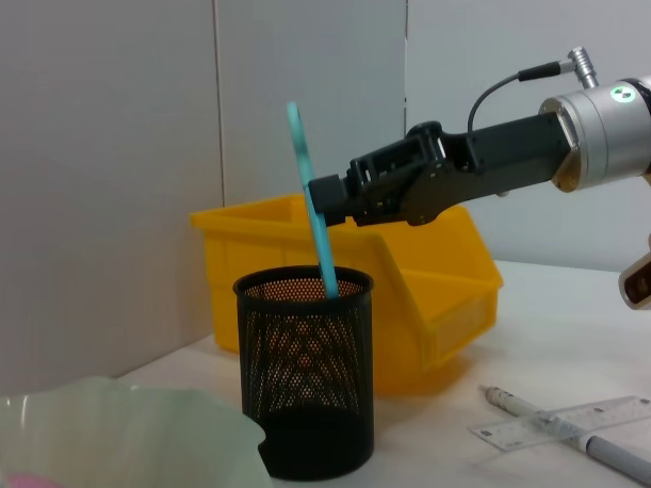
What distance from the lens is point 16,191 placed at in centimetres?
42.7

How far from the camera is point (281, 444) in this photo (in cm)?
36.4

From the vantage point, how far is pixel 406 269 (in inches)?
22.64

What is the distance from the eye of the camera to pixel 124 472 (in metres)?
0.339

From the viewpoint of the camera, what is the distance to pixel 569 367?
0.520m

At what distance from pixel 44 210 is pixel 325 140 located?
369mm

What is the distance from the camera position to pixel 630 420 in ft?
1.373

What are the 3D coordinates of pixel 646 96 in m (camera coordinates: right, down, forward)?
(0.173, -0.080, 0.357)

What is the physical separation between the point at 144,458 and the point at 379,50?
636 millimetres

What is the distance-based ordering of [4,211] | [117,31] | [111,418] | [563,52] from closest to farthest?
[111,418] < [4,211] < [117,31] < [563,52]

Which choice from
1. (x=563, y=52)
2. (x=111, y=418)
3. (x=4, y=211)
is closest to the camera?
(x=111, y=418)

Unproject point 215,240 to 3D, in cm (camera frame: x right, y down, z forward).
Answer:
(-9.0, -0.3, 52.8)

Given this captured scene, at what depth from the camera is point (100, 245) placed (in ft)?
1.601

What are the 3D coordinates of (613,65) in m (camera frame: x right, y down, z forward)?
(0.338, -0.210, 0.777)

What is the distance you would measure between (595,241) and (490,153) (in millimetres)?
528

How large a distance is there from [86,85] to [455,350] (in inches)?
12.87

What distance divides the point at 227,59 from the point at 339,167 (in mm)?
229

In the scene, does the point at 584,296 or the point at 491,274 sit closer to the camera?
the point at 491,274

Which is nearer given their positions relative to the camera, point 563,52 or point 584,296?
point 584,296

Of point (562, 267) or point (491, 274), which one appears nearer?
point (491, 274)

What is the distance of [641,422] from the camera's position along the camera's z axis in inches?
16.69

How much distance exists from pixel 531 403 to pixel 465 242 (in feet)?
0.497

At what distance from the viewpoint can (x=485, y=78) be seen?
0.854 metres
